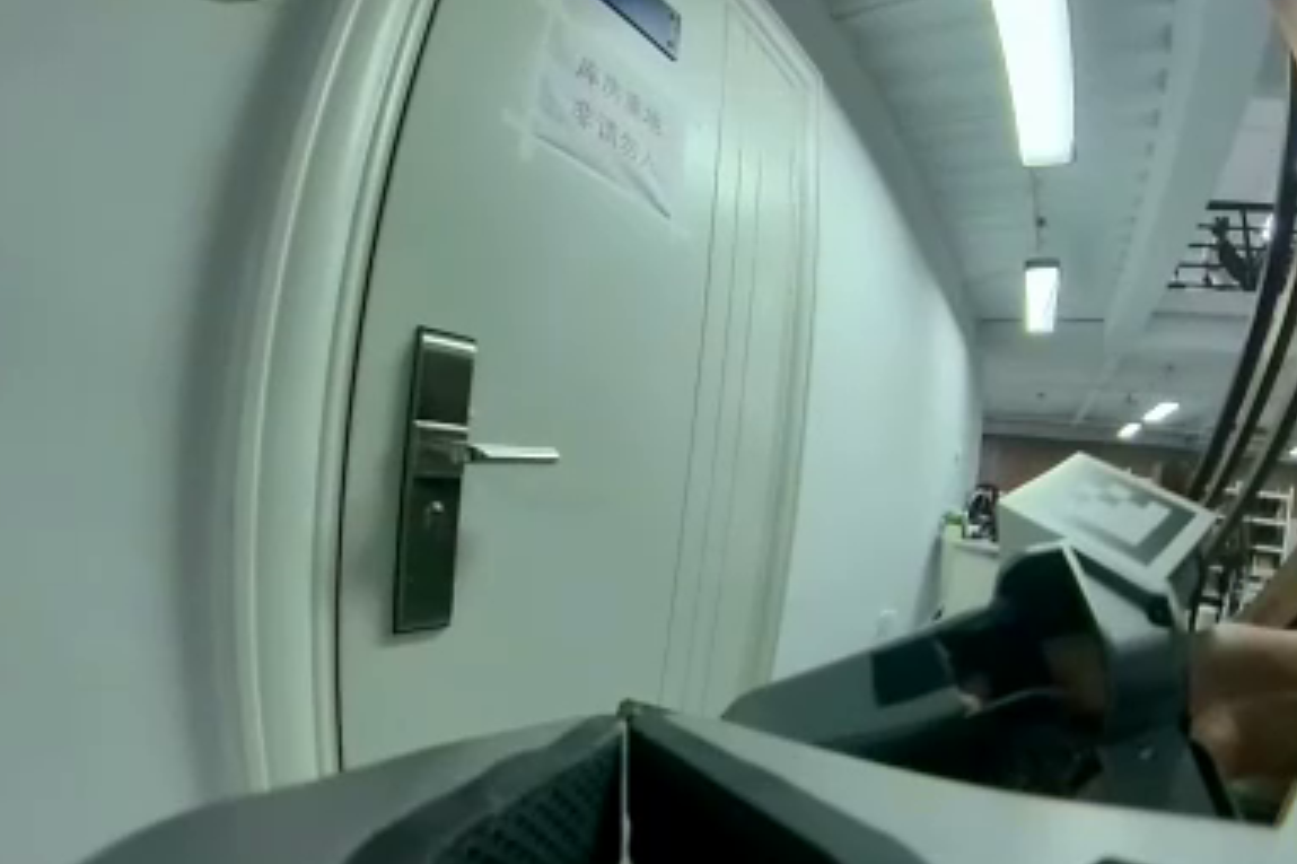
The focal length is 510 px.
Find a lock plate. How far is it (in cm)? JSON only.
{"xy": [431, 482], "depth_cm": 52.3}
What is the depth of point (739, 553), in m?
1.018
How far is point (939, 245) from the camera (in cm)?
238.7
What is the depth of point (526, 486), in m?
0.627
